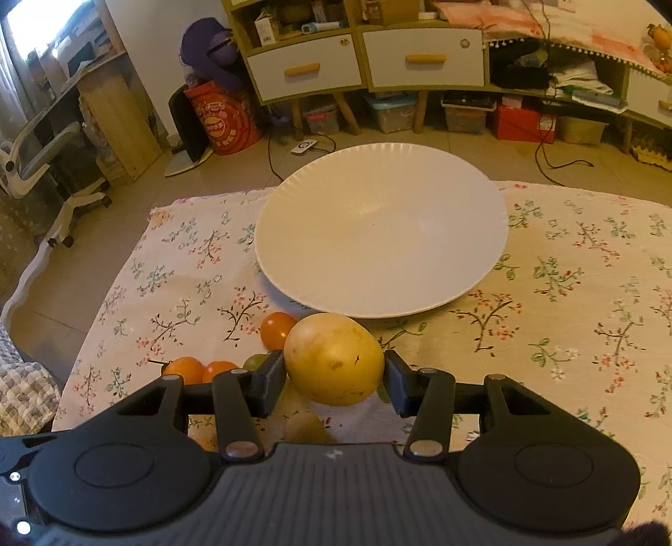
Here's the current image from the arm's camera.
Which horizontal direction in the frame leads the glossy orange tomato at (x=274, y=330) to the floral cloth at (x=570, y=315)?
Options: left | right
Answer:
right
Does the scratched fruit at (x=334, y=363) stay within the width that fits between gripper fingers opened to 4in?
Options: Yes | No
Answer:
Yes
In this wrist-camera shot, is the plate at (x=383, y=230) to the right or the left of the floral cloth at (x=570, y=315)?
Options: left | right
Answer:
left
